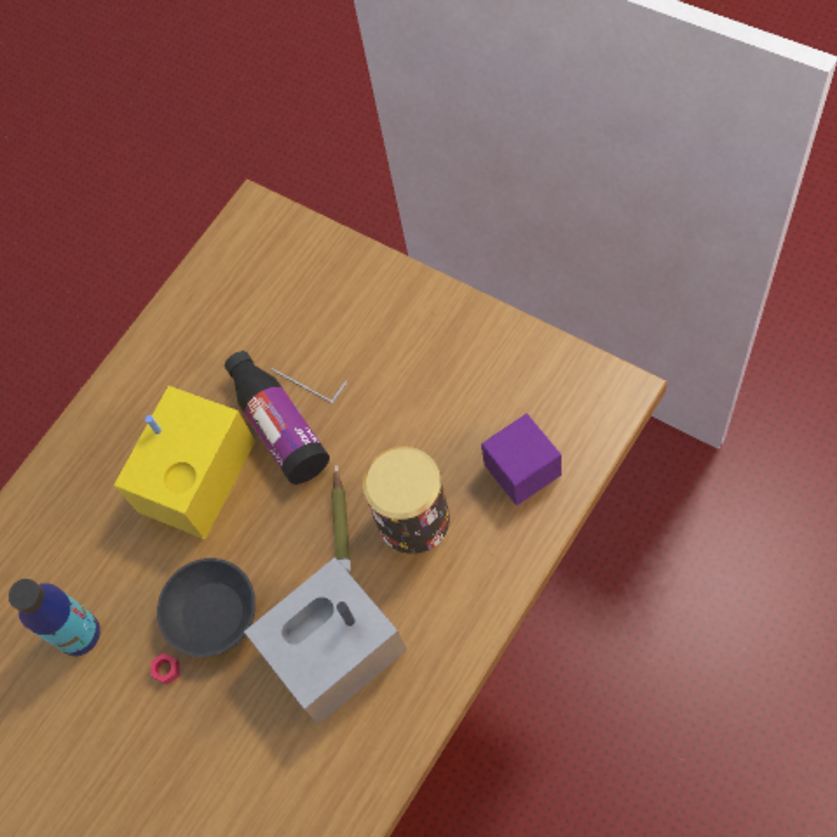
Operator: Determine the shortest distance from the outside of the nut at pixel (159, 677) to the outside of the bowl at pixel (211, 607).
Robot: ~0.013 m.
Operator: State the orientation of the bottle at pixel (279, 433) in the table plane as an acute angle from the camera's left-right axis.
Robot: ~57°.
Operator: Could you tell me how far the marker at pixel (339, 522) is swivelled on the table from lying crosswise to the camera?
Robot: ~84°.
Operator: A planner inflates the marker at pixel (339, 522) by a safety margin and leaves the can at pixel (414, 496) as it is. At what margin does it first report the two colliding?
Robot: ~0.031 m.
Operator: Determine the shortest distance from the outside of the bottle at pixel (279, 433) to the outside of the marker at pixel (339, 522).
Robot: ~0.008 m.
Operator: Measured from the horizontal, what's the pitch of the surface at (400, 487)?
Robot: ~0°.
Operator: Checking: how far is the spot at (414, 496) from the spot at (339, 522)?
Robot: ~0.130 m.
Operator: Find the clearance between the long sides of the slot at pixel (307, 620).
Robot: ~0.025 m.
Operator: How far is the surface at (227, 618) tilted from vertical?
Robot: ~90°.
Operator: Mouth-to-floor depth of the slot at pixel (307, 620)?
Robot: ~0.026 m.
